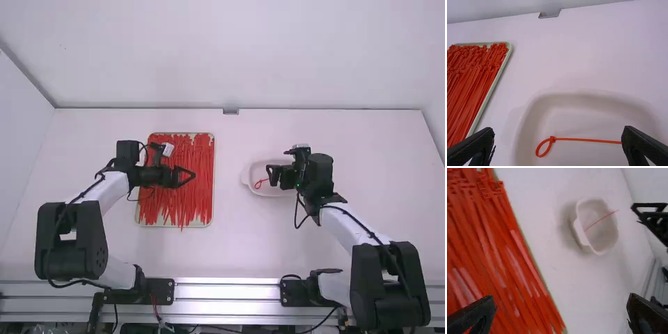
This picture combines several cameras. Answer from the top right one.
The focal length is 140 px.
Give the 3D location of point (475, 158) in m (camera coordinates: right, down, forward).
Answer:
(-0.050, 0.045, 0.081)

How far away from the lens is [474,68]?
346 mm

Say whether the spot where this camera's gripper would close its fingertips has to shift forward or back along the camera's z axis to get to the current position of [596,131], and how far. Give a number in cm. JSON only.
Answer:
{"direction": "forward", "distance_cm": 10.8}

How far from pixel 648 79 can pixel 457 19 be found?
2.304 ft

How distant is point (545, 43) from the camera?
33.3 centimetres

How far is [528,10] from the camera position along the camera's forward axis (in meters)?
0.43

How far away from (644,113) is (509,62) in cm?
30.1

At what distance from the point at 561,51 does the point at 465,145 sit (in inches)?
10.43

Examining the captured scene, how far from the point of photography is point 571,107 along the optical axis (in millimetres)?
229

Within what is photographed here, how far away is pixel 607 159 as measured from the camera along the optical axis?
7.13 inches

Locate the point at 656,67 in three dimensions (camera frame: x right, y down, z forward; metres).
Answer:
(0.165, -0.029, 0.224)

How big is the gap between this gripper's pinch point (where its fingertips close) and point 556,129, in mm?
133

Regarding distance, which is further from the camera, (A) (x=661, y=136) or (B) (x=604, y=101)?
(B) (x=604, y=101)

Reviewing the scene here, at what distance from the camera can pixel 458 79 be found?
0.35 m

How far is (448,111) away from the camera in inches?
11.99

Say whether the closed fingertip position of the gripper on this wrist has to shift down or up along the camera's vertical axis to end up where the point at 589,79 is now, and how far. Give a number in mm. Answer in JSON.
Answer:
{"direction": "up", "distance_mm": 44}

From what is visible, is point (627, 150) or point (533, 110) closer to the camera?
point (627, 150)

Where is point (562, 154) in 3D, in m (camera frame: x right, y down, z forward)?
(0.007, 0.104, 0.202)

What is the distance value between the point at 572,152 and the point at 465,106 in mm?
254

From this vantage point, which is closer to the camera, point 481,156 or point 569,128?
point 481,156

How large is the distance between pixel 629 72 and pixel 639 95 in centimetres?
4.4

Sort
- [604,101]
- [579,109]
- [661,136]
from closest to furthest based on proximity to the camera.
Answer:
[661,136], [604,101], [579,109]

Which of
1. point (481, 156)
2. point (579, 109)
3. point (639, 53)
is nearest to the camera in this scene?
point (481, 156)

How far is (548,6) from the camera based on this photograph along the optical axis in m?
0.40

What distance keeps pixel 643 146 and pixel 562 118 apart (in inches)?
6.36

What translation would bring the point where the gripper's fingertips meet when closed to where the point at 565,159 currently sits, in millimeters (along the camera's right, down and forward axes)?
(11, 75, 102)

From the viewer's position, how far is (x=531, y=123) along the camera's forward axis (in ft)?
0.72
